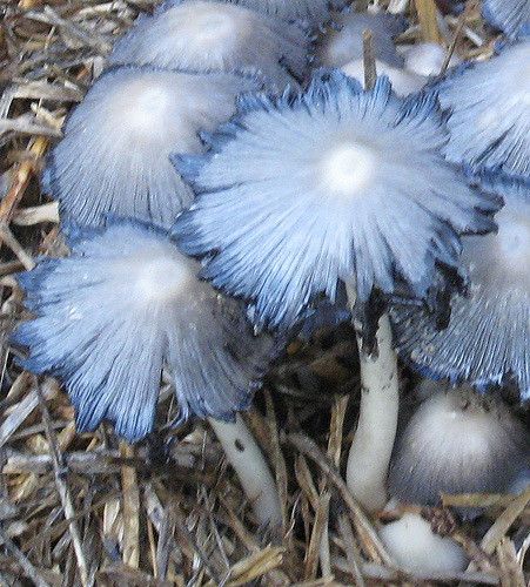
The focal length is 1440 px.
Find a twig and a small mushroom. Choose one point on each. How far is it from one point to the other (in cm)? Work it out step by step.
Twig: at (346, 497), depth: about 25.9 cm
Small mushroom: at (330, 220), depth: about 20.6 cm
Gap in the image plane: about 4.7 cm
Depth gap = 25.9 - 20.6 = 5.3 cm
Distance = sqrt(gap in the image plane^2 + depth gap^2) = sqrt(4.7^2 + 5.3^2) = 7.1 cm
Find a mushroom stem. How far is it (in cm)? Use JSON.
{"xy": [375, 422], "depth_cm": 24.7}
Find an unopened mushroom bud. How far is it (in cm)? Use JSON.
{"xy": [421, 547], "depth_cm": 25.2}
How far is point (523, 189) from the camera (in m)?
0.24
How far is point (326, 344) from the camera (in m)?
0.28
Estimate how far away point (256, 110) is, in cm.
22.3
